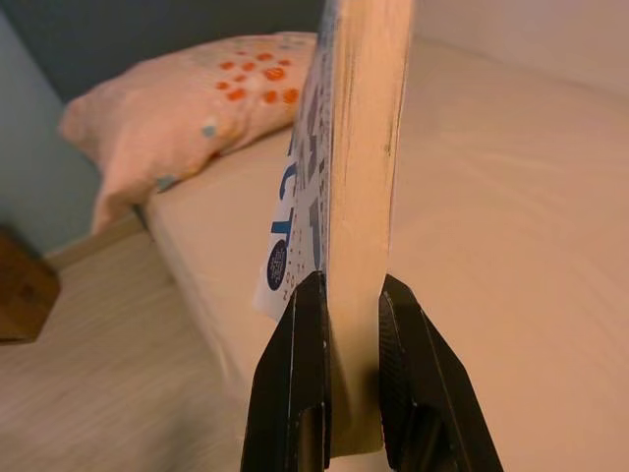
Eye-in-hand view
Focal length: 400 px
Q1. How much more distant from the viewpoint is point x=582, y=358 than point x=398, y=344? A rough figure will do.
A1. 0.33 metres

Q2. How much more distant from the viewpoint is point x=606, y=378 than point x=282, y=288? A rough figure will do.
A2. 0.21 metres

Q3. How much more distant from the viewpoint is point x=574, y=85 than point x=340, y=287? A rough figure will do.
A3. 0.75 metres

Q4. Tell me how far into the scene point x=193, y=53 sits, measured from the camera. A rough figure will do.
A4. 0.86 metres

